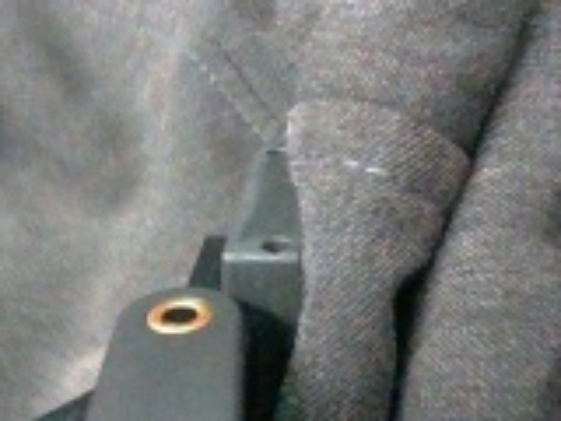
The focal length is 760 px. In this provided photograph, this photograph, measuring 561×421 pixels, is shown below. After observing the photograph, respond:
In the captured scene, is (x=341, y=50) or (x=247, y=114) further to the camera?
(x=247, y=114)

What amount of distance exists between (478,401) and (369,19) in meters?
0.039

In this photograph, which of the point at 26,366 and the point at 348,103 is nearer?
the point at 348,103

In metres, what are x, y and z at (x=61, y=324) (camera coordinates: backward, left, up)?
(-0.137, 0.038, -0.020)

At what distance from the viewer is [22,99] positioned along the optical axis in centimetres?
16.3

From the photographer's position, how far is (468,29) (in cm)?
7.6

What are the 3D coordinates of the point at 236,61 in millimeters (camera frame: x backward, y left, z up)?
(-134, 7, 26)

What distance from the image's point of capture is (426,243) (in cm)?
7.6

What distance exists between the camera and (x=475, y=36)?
76 mm

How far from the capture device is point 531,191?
0.075m

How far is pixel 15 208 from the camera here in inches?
6.24

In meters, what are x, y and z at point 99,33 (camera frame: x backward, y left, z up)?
(-0.158, 0.037, 0.037)

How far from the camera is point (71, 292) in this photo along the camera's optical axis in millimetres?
142

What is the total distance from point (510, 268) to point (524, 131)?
0.015 metres

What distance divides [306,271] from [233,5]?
0.079m

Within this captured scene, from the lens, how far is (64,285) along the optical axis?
144 mm

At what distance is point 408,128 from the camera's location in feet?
0.249

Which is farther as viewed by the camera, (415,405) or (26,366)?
(26,366)

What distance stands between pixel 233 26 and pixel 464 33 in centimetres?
7.0
